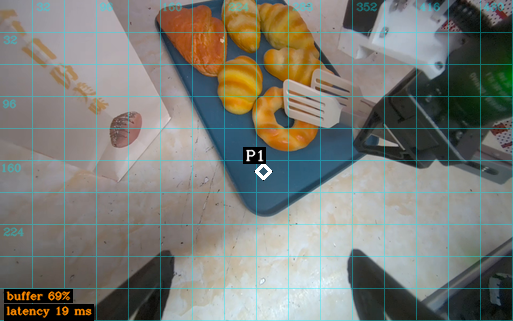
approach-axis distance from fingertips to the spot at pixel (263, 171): 170 millimetres
